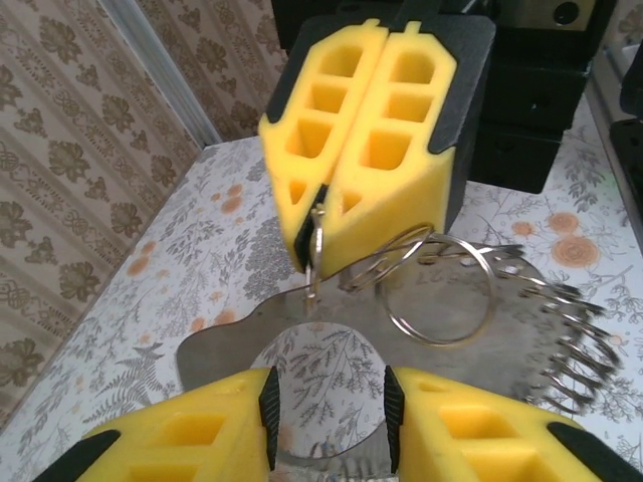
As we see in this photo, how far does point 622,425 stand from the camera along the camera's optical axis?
0.906ft

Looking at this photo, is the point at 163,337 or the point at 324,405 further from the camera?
the point at 163,337

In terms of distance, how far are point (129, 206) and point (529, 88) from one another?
2.437 ft

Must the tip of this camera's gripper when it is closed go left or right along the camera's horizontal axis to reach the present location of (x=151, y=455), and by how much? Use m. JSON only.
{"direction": "left", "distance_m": 0.028}

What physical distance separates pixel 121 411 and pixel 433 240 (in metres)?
0.476

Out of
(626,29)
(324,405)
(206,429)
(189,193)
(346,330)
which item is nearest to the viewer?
(206,429)

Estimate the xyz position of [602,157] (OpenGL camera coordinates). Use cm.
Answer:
(32.0, 9.8, -44.7)

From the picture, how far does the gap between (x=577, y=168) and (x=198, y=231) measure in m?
0.542

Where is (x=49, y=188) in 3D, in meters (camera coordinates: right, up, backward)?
(-0.426, 0.083, -0.599)

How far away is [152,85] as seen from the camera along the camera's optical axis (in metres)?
0.795

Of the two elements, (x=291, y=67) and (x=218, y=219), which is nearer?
(x=291, y=67)

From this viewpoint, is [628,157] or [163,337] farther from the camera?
[163,337]

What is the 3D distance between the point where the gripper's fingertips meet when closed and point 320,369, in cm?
31.3

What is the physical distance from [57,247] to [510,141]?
67.4cm

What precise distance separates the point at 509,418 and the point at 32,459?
568mm

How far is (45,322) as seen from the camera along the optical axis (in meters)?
0.581

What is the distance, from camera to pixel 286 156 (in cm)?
9.6

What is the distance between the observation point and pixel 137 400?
448 millimetres

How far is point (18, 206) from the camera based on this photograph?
0.558 m

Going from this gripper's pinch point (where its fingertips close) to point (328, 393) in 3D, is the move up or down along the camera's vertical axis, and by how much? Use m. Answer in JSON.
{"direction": "down", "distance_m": 0.110}

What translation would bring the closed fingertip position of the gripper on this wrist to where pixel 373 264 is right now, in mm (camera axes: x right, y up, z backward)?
(10, 29, -3)

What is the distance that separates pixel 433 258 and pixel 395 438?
4.4 cm

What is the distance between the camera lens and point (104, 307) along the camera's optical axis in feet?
1.947

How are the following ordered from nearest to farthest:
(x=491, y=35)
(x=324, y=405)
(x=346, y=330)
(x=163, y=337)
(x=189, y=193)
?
(x=491, y=35) → (x=324, y=405) → (x=346, y=330) → (x=163, y=337) → (x=189, y=193)

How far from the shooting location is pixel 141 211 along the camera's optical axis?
751 mm

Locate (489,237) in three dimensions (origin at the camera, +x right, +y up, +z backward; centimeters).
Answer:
(18.1, 0.5, -42.8)

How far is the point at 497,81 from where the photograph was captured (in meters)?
0.123
